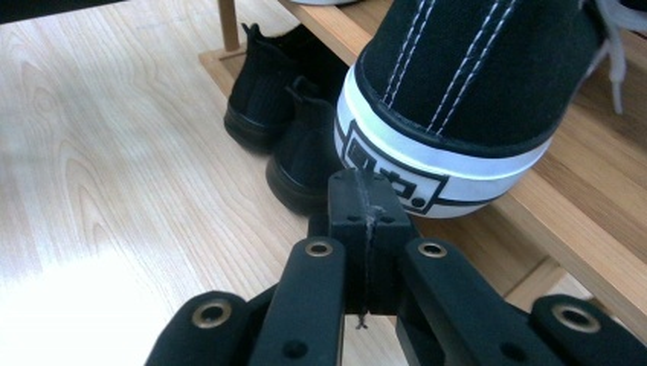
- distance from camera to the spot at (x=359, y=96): 143 millimetres
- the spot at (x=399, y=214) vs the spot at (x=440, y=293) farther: the spot at (x=399, y=214)
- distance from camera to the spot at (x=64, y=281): 272 millimetres
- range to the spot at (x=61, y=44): 435 millimetres
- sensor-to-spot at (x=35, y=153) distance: 337 millimetres
